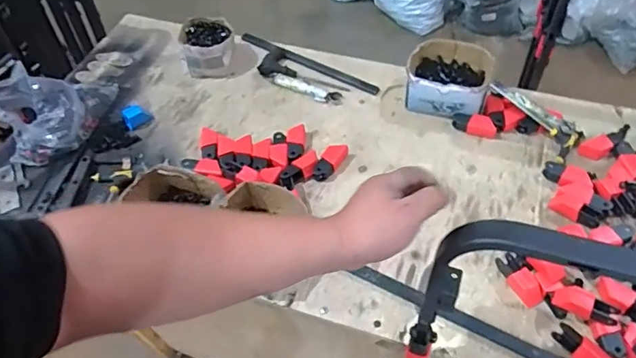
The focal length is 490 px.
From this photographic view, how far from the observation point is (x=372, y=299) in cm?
74.9

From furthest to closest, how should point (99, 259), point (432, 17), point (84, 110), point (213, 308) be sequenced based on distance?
point (432, 17), point (84, 110), point (213, 308), point (99, 259)

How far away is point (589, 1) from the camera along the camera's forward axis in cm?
231.0

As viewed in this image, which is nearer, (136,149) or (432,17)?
(136,149)

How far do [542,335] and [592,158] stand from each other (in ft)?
1.270

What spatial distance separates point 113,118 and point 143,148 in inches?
3.69

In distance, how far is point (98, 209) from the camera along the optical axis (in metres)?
0.383

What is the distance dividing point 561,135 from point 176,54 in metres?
0.843

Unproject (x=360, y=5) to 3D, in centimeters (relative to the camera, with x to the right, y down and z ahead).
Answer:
(22.8, -91.7, 262.0)

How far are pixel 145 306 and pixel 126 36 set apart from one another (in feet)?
3.357

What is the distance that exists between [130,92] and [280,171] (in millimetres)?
429

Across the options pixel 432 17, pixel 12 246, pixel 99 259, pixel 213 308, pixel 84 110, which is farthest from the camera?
pixel 432 17

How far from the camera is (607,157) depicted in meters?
0.897

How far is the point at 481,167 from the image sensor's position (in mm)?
904

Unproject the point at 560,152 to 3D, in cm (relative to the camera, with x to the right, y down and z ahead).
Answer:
(46.1, -5.0, 91.3)

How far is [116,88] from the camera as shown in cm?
110.4

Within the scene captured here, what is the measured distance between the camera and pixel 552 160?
908 mm

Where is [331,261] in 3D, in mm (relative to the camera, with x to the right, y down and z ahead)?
(13, 75, 437)

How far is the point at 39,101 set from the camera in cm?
103.0

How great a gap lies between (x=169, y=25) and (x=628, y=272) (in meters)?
1.128

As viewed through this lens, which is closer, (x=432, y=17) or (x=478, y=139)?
(x=478, y=139)

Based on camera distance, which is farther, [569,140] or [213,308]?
[569,140]

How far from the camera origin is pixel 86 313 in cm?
36.4
